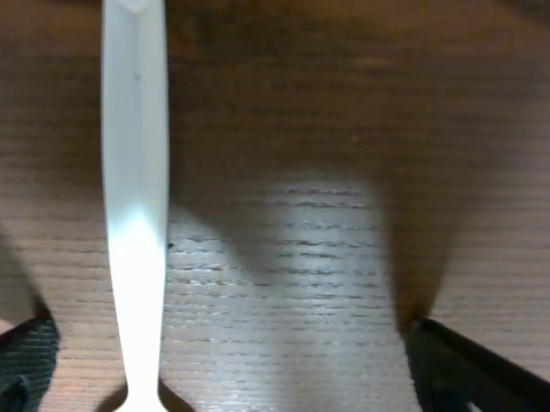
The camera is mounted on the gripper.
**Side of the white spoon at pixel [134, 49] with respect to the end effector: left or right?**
Left.

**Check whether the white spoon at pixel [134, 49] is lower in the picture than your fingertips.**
No.

